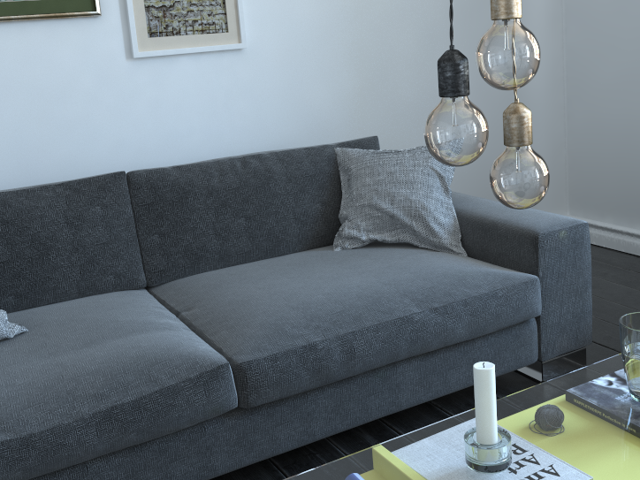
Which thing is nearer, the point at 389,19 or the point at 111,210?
the point at 111,210

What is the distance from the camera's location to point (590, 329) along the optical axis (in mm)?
2430

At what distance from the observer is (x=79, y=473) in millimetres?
1746

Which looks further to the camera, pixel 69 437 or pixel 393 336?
pixel 393 336

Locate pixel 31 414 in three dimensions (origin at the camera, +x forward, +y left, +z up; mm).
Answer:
(1708, 610, -366)

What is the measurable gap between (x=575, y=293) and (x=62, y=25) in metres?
1.89

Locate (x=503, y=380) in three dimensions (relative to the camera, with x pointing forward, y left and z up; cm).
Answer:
(244, -57, -44)

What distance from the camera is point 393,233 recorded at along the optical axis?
262cm

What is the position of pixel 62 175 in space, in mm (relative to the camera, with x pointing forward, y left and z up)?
(2724, 891, 226)

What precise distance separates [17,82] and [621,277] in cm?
248

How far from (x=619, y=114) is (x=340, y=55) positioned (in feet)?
4.40

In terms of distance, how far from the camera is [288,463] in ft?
6.88

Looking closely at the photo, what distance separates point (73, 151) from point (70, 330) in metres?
0.87

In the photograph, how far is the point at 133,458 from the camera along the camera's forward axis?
180 centimetres

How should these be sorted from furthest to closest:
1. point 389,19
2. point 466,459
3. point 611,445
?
point 611,445
point 389,19
point 466,459

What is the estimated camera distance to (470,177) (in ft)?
11.7

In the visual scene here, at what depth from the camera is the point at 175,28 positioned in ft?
9.19

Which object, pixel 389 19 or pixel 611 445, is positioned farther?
pixel 611 445

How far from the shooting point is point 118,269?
2.43m

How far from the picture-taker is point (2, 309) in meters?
2.29

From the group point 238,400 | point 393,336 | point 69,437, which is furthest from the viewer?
point 393,336

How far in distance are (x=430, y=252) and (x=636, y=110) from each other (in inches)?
58.3

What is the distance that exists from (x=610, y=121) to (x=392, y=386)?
206 centimetres
